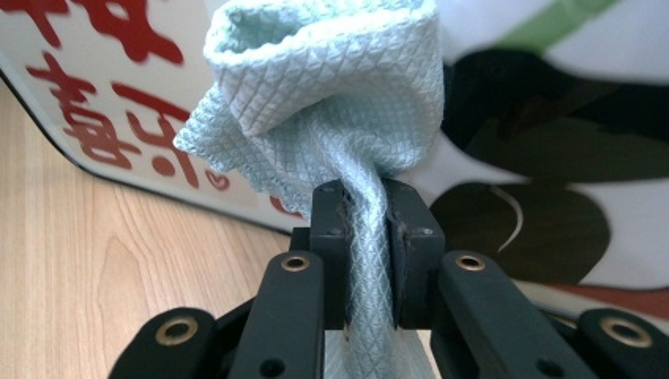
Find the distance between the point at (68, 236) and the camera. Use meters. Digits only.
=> 0.185
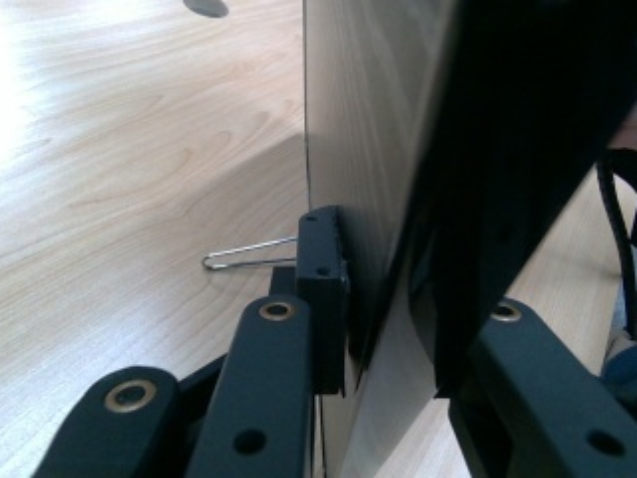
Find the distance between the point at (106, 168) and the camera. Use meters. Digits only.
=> 0.302
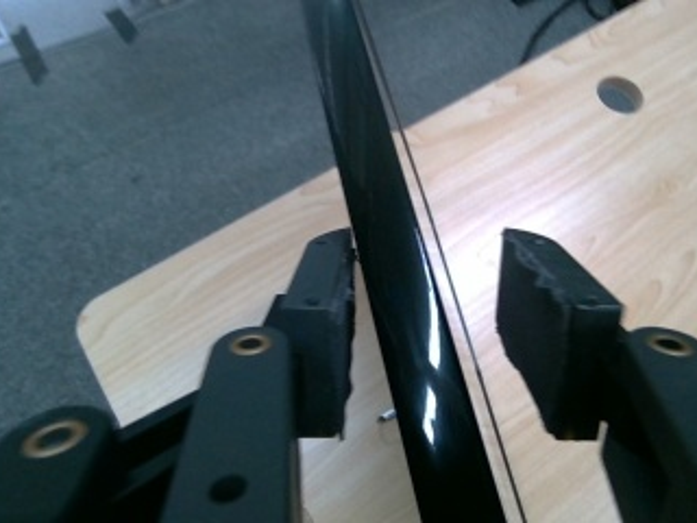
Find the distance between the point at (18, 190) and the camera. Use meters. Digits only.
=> 1.184
